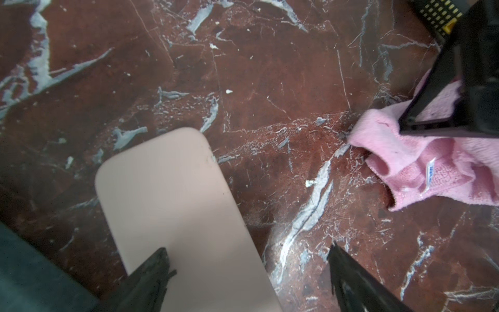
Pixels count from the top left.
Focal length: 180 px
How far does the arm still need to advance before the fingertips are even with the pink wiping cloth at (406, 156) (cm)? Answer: 6.6 cm
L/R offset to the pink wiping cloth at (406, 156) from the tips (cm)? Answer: right: 13.0 cm
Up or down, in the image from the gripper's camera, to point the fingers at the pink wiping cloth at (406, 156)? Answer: up
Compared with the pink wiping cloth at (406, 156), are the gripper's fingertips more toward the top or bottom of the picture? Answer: bottom
